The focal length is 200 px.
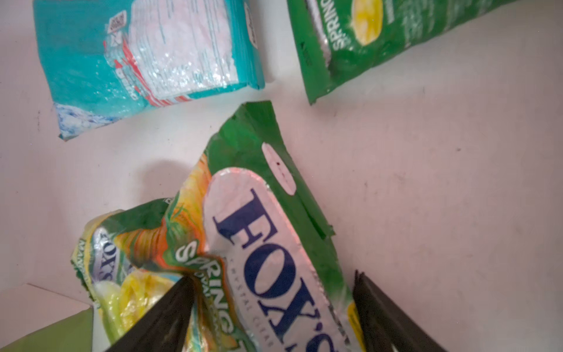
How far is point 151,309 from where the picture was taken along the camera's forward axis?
71 mm

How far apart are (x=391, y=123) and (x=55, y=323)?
0.263 m

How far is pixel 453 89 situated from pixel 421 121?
17 millimetres

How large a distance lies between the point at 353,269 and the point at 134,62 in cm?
15.6

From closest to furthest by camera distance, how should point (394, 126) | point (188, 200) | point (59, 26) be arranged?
point (188, 200), point (394, 126), point (59, 26)

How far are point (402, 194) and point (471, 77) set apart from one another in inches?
2.11

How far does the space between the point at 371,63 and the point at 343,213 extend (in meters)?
0.065

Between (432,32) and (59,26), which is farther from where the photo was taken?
(59,26)

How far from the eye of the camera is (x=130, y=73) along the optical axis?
4.35 inches

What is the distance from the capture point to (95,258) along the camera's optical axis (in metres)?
0.093

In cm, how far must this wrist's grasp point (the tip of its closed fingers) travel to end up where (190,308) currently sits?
3.7

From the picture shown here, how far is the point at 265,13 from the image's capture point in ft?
0.392

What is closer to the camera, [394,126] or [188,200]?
[188,200]

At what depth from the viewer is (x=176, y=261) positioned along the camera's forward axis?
0.070 meters

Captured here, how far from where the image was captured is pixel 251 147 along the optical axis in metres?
0.071

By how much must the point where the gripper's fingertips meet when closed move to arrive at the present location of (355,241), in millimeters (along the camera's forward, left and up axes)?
(3, -41, 20)

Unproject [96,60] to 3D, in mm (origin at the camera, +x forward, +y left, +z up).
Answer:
(111, 99, 61)

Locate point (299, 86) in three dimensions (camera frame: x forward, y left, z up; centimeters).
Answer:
(11.1, -1.6, 4.7)

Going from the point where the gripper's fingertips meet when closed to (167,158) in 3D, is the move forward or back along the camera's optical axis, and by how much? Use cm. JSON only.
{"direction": "forward", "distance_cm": 4.6}

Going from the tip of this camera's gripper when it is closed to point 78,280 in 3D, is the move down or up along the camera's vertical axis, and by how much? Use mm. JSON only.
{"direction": "down", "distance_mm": 37}

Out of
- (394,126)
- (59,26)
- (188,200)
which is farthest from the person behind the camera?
(59,26)

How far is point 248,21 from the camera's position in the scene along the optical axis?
4.11 inches

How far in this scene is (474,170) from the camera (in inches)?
3.30

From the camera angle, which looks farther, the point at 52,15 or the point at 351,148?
the point at 52,15

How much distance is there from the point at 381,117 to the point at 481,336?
0.313 ft

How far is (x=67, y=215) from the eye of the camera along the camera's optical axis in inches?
7.19

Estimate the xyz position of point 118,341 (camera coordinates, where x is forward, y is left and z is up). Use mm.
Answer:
(60, 47, -47)
